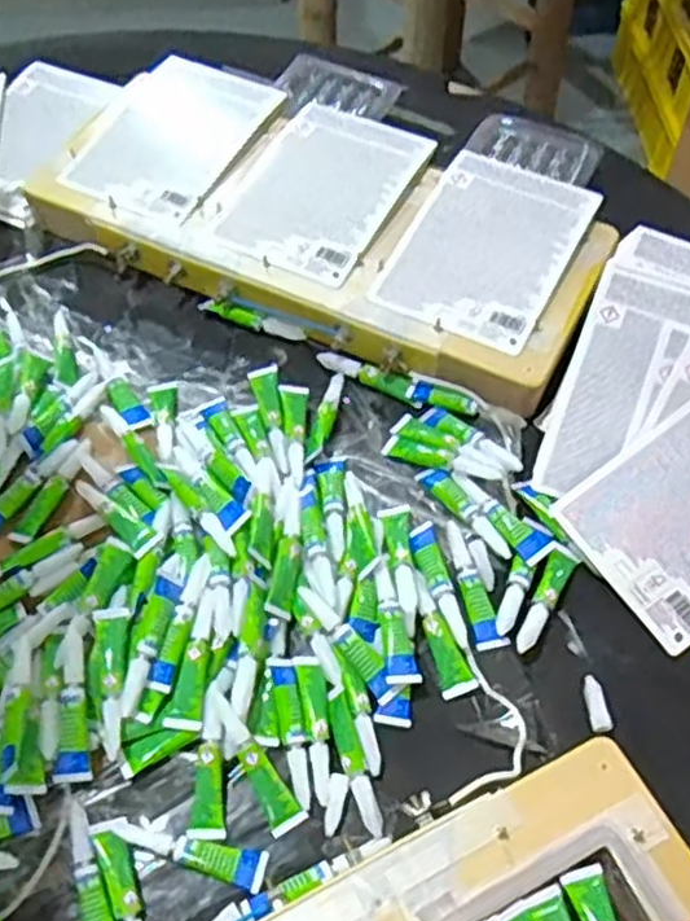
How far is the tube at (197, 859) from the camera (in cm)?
45.2
